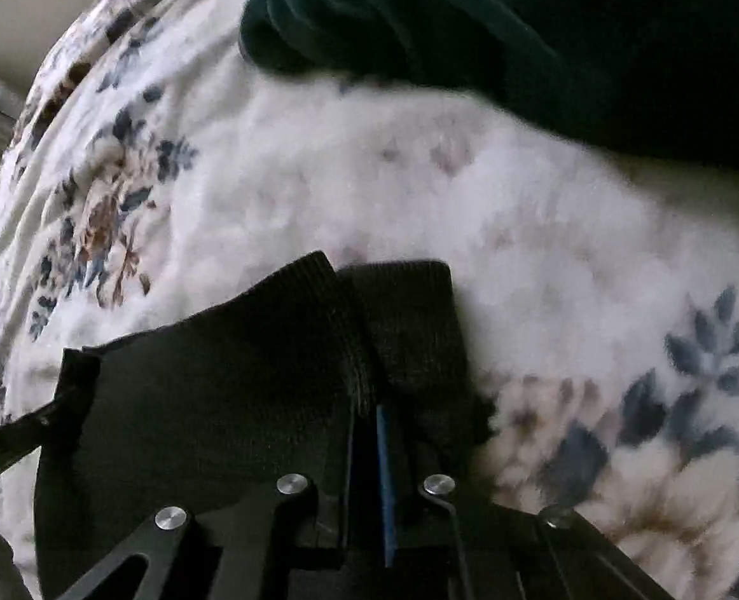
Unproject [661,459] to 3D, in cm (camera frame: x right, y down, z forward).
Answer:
(10.6, 5.7, 10.3)

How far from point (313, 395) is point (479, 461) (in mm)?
67

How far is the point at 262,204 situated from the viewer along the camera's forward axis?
7.52 inches

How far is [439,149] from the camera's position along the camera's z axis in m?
0.16

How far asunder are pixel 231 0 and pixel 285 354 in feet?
1.05

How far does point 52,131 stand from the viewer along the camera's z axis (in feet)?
1.22

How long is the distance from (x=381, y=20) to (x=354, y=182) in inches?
3.42

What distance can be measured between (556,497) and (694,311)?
0.09 metres

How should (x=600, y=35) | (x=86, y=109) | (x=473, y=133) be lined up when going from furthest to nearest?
(x=86, y=109)
(x=473, y=133)
(x=600, y=35)

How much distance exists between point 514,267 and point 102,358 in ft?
0.75

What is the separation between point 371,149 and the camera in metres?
0.18

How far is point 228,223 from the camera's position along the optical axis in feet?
0.65

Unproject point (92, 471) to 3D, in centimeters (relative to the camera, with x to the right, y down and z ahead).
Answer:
(-16.9, 10.5, 17.8)

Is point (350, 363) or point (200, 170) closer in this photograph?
point (350, 363)

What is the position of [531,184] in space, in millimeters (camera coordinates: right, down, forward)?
(66, -47, 145)

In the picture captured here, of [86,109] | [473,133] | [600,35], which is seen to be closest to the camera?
[600,35]

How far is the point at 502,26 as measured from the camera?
125 mm

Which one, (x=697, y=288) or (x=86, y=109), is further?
(x=86, y=109)

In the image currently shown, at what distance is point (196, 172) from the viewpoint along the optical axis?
0.22 m

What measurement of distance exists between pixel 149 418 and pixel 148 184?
162 millimetres

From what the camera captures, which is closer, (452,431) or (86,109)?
(452,431)

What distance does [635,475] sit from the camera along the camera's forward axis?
0.11m

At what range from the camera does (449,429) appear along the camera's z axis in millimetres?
126
